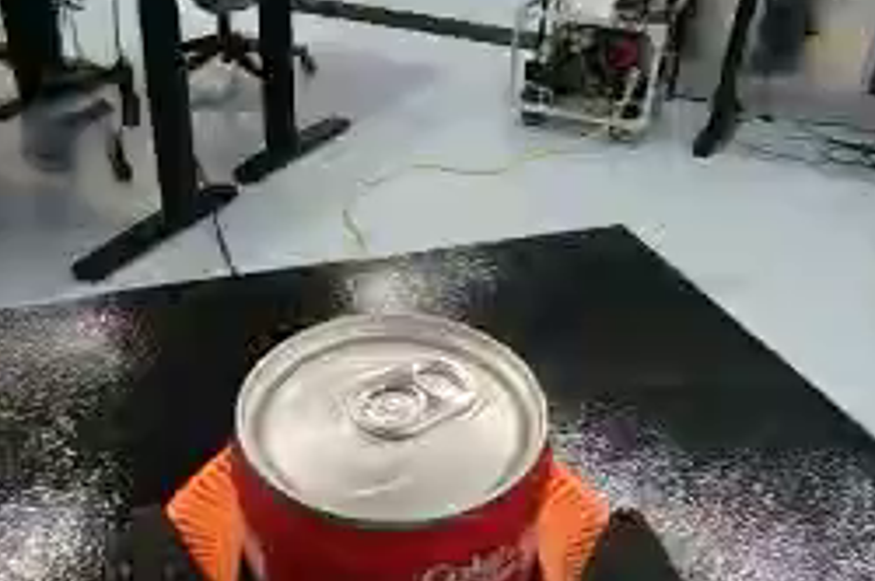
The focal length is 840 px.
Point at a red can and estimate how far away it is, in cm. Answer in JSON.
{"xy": [393, 446], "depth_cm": 14.6}
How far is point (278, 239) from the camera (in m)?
2.201
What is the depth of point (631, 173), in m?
2.695
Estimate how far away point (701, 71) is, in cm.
318.9
